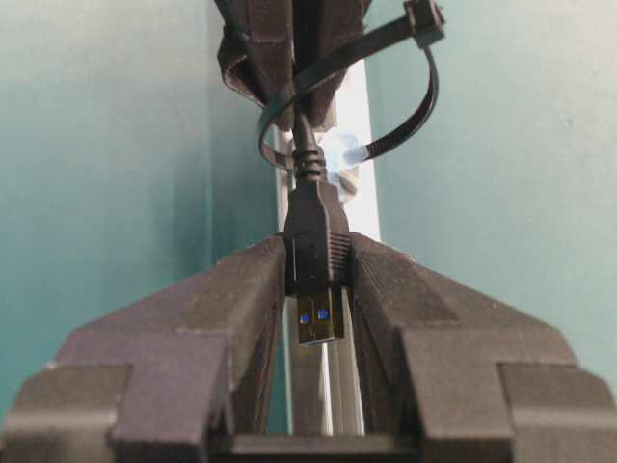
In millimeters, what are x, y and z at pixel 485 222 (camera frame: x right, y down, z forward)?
(65, -2, 214)

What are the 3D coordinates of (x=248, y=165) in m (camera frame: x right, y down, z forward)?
(-0.017, -0.022, 0.213)

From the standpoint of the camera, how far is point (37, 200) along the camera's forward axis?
0.205m

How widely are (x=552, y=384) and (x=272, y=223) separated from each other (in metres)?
0.145

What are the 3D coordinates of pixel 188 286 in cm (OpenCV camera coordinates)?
(-1.8, 1.0, 10.2)

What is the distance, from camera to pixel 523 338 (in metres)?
0.077

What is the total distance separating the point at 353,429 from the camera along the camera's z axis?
0.168m

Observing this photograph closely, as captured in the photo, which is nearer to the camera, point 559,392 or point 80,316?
point 559,392

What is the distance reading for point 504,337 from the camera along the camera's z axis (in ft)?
0.253

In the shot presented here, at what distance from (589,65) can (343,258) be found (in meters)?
0.150

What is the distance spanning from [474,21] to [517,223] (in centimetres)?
8.1

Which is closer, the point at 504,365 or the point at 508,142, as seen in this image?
the point at 504,365

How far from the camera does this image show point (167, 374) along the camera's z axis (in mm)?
71

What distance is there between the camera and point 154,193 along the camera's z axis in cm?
20.8

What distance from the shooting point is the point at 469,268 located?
0.686 ft

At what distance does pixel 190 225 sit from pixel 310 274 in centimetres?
7.2

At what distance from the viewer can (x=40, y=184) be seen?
20.6cm

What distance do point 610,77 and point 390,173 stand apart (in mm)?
96

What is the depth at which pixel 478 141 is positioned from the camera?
222 mm

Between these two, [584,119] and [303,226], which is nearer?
[303,226]

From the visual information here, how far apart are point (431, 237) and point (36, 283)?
132 mm

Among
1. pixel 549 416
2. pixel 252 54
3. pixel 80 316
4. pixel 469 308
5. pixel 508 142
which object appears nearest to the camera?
pixel 549 416

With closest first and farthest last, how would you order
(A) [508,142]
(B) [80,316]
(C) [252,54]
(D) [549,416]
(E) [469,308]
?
(D) [549,416] → (E) [469,308] → (C) [252,54] → (B) [80,316] → (A) [508,142]
